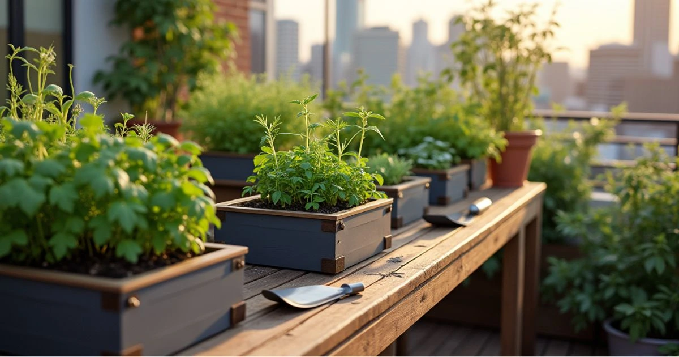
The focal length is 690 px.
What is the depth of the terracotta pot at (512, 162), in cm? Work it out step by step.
Endpoints: (521, 131), (502, 188)
Actual span ≈ 31.6 cm
Span in pixels = sqrt((521 - 502)^2 + (188 - 131)^2) = 60 px
Depth = focal length * actual span / span in pixels = 690 * 31.6 / 60 = 363.4 cm
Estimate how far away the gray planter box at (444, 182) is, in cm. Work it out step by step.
Endpoints: (412, 171), (469, 171)
Actual span ≈ 24.1 cm
Span in pixels = 469 - 412 = 57 px
Depth = focal length * actual span / span in pixels = 690 * 24.1 / 57 = 291.7 cm
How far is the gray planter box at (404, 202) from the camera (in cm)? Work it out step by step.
Endpoints: (386, 194), (430, 179)
Actual span ≈ 16.7 cm
Span in pixels = sqrt((430 - 386)^2 + (194 - 179)^2) = 46 px
Depth = focal length * actual span / span in pixels = 690 * 16.7 / 46 = 250.5 cm
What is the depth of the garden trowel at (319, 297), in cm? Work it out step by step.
Endpoints: (263, 297), (365, 286)
Actual span ≈ 21.9 cm
Span in pixels = sqrt((365 - 263)^2 + (297 - 286)^2) = 103 px
Depth = focal length * actual span / span in pixels = 690 * 21.9 / 103 = 146.7 cm
